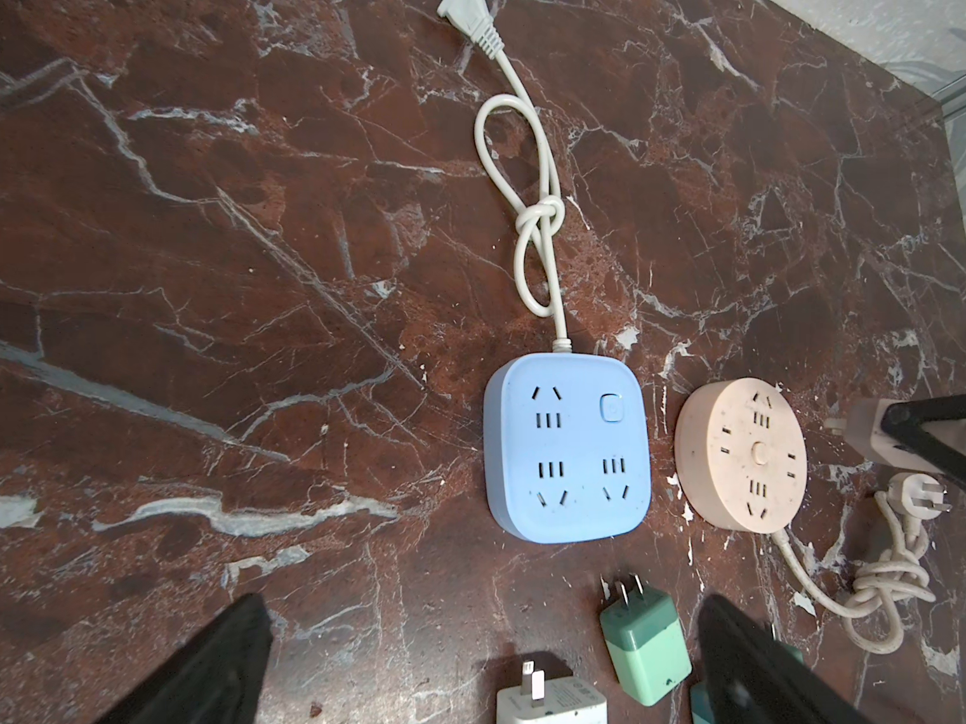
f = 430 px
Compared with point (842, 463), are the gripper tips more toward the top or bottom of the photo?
bottom

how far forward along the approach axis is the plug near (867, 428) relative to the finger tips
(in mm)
139

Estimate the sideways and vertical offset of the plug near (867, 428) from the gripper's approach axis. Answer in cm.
21.6 to the right / 4.3 down

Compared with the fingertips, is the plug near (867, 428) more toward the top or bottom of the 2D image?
top

